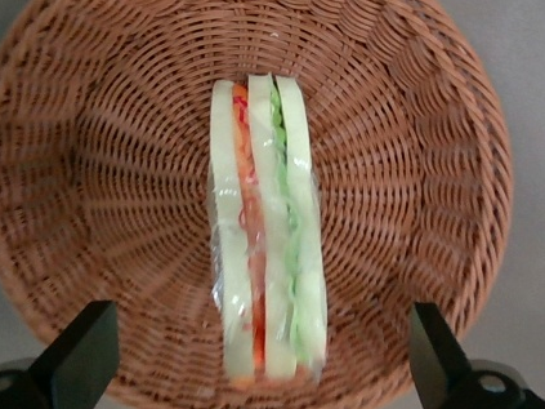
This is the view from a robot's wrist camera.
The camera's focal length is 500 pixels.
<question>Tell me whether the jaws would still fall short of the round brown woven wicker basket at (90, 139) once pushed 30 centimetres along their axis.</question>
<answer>no</answer>
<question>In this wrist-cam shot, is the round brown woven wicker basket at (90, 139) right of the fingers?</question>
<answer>no</answer>
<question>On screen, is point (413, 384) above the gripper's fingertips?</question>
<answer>no</answer>
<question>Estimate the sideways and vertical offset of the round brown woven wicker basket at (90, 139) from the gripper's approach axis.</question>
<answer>12.0 centimetres to the left; 3.4 centimetres up</answer>
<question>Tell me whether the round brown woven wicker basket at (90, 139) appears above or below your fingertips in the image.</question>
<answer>above</answer>
